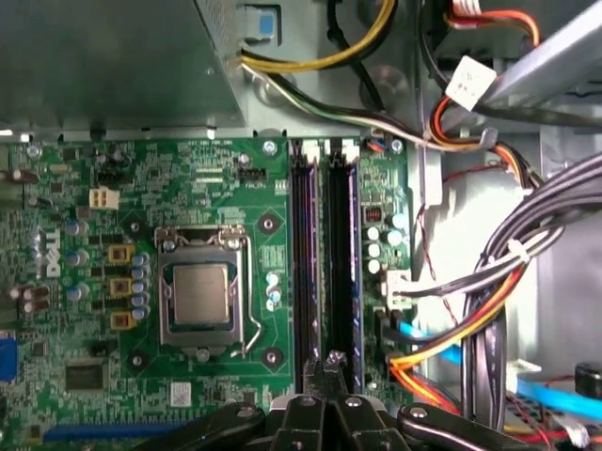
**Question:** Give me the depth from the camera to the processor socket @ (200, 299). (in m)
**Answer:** 0.204

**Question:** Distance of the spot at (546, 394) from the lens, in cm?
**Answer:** 17.6

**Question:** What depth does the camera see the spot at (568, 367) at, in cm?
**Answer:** 23.4

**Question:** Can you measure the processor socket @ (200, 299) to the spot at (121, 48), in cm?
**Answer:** 12.7

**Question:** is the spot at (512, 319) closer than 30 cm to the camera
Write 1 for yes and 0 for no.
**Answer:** 1

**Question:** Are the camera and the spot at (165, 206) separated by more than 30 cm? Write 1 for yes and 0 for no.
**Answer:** 0

